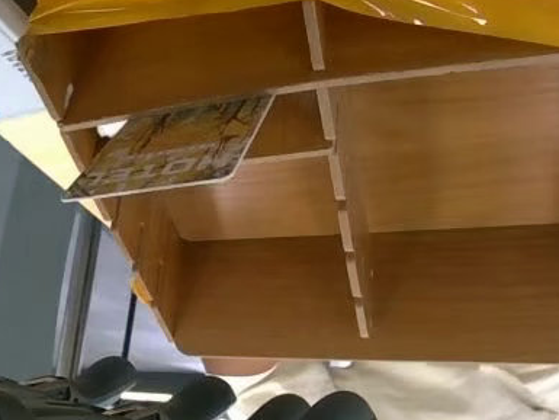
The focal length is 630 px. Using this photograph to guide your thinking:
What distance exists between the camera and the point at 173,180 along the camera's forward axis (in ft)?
0.578

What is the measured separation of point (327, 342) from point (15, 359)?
877 millimetres

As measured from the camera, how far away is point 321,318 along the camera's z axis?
302 millimetres

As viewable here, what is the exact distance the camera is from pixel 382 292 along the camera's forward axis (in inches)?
11.96

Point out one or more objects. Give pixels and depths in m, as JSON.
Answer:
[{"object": "patterned card", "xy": [170, 148], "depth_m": 0.195}, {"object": "box", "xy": [469, 273], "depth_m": 0.302}]

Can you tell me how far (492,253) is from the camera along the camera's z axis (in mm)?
304

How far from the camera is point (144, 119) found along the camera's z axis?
22.3cm

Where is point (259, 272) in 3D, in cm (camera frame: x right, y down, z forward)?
(-1.1, 3.2, 32.1)

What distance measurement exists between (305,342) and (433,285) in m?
0.064

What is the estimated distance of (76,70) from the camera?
0.792 ft

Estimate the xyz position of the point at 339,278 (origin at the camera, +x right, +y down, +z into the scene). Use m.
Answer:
(0.028, 0.034, 0.311)

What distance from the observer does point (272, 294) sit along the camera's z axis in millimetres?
314

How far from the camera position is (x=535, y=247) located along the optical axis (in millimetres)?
303

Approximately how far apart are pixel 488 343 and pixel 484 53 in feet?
0.460
